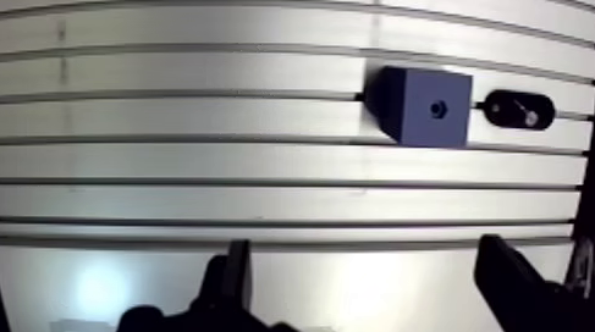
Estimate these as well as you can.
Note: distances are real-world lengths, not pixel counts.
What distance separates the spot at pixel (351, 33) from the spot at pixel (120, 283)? roughly 15.5 in
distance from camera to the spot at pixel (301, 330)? roughly 22.3 in
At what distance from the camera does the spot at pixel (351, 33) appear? roughly 19.4 in
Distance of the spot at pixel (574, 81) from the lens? roughly 21.3 in
